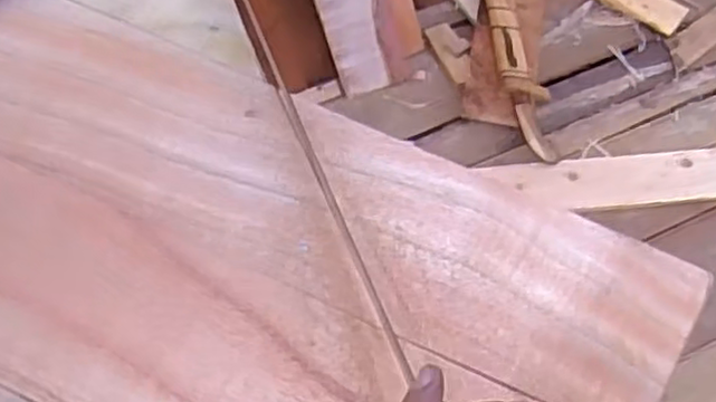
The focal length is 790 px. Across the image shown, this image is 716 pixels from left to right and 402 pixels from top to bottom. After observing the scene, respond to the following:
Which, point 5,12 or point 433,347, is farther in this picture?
point 5,12

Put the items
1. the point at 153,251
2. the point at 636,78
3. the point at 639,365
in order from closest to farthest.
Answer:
the point at 639,365 < the point at 153,251 < the point at 636,78

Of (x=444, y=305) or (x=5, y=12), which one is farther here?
(x=5, y=12)

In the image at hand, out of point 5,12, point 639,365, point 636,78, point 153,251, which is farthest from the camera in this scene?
point 636,78

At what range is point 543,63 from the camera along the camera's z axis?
147.2cm

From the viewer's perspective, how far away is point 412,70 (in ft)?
4.886

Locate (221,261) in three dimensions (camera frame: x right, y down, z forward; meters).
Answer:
(-0.080, 0.037, 0.489)

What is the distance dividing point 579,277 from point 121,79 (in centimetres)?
32.9

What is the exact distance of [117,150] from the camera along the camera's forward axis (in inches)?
20.90

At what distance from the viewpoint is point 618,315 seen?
1.511ft

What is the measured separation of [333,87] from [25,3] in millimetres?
891

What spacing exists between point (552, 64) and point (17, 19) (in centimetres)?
107.7

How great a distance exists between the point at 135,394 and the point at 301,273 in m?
0.113

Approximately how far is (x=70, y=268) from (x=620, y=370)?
329 mm

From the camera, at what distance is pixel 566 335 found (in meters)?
0.456

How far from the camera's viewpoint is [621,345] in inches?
17.77

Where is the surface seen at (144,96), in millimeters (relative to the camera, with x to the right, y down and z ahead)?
(-139, -69, 549)

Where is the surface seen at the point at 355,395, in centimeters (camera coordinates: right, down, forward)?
(-0.1, 11.0, 44.7)

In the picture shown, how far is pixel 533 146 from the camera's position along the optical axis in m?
1.358

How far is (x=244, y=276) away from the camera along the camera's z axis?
48.3 cm

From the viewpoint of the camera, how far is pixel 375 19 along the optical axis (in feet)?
4.453

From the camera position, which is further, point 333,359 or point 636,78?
point 636,78

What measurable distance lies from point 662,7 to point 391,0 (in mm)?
554
